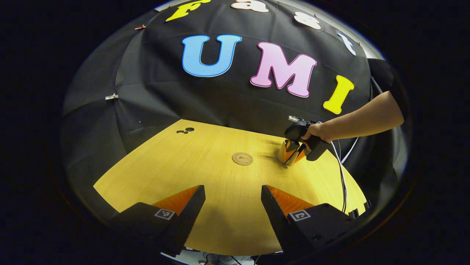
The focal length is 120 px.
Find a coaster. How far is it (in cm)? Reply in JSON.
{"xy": [242, 159], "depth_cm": 47.4}
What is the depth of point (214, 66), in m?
0.498
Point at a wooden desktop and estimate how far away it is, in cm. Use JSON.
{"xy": [165, 165], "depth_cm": 34.0}
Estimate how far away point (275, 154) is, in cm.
55.5
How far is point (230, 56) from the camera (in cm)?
47.1
